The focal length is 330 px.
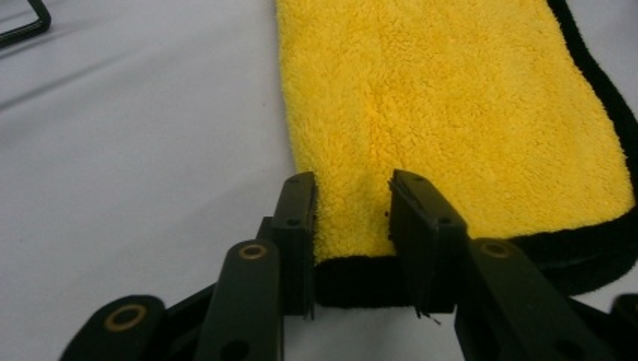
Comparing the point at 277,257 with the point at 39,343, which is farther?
the point at 39,343

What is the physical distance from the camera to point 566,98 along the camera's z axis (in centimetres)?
14.2

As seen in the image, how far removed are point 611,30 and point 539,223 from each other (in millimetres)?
176

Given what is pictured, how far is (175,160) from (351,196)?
0.067m

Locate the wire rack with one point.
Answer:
[29, 30]

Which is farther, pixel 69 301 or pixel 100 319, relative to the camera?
pixel 69 301

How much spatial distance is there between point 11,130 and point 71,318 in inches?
2.77

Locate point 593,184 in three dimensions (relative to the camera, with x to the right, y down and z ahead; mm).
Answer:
(104, 1, 123)

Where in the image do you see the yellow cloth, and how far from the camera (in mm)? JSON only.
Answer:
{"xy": [452, 113], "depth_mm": 131}

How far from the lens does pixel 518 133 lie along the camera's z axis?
0.429 feet

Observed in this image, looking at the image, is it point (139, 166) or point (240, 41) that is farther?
point (240, 41)

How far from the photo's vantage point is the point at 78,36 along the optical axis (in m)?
0.134

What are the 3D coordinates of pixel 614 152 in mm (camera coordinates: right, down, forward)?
(119, -11, 131)

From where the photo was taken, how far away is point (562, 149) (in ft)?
0.423

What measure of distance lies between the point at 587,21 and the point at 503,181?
0.161 m

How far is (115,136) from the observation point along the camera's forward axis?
118 mm

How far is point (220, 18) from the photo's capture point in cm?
15.1

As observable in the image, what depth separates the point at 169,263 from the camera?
103 mm

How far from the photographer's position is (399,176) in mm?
93
